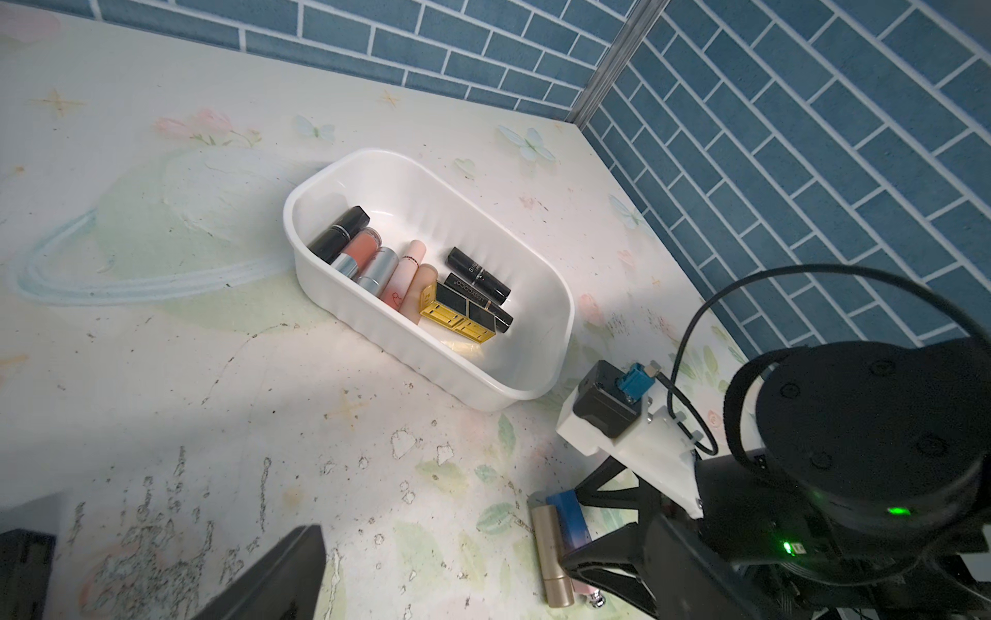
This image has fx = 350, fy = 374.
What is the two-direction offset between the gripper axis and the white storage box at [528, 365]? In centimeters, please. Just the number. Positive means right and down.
4.4, 9.7
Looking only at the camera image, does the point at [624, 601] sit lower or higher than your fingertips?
lower
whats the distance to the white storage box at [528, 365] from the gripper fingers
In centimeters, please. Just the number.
25.8
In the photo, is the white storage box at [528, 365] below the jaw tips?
no
